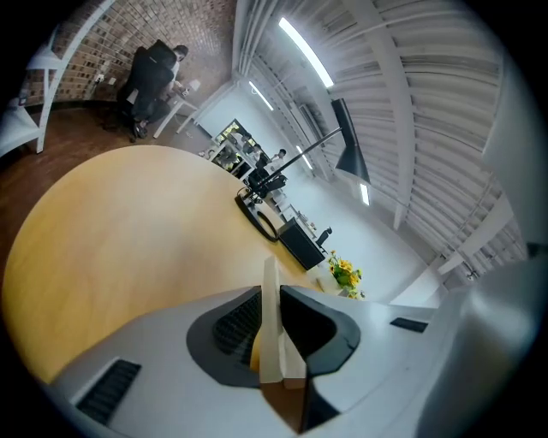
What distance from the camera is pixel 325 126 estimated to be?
3.041 m

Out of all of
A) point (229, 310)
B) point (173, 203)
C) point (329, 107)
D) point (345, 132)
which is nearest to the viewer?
point (229, 310)

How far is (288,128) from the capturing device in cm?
455.4

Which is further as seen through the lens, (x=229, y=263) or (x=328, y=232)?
(x=328, y=232)

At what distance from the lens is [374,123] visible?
1718 millimetres

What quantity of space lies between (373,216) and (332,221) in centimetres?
131.9

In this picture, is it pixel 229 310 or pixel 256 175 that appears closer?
pixel 229 310

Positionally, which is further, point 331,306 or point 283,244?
point 283,244

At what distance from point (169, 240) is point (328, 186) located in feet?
18.188

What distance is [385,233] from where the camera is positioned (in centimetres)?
293.6

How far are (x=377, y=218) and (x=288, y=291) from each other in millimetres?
4426

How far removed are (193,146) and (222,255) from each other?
3.521m

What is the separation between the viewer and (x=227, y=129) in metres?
4.230

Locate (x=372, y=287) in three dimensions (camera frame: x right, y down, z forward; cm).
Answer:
(240.0, 171.3, 247.4)

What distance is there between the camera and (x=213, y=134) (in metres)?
4.242

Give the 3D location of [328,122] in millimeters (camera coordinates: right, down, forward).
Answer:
(1213, -2136, 2408)

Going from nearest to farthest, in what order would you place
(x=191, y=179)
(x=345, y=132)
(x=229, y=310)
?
(x=229, y=310), (x=191, y=179), (x=345, y=132)

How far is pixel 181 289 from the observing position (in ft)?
0.351

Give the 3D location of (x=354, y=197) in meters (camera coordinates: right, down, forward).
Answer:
(2.783, -0.693, 4.030)

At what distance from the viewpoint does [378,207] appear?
11.139 feet

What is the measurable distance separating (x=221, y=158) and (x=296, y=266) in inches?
149.01

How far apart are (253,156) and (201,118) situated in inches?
117.64

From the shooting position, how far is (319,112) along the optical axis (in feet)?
9.033
